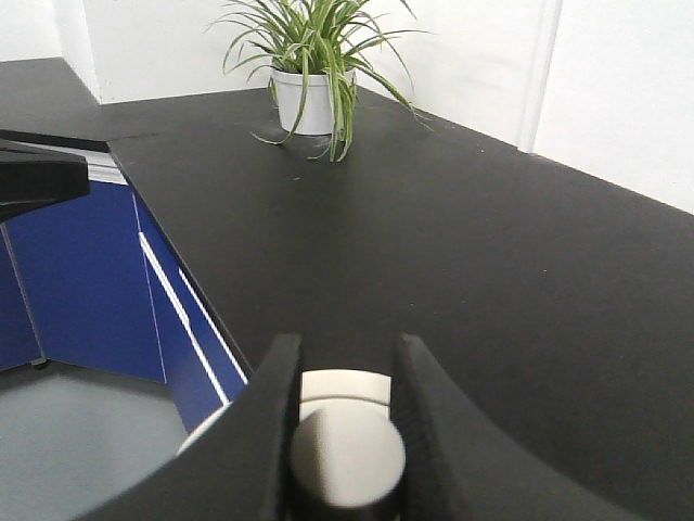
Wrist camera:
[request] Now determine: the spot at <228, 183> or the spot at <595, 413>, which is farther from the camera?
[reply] spot at <228, 183>
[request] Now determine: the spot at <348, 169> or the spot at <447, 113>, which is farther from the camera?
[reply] spot at <447, 113>
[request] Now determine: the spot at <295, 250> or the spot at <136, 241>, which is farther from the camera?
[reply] spot at <136, 241>
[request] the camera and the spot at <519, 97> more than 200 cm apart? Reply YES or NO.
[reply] NO
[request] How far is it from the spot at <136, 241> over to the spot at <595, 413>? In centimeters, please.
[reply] 101.7
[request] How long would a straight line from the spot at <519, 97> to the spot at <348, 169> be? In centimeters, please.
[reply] 40.4
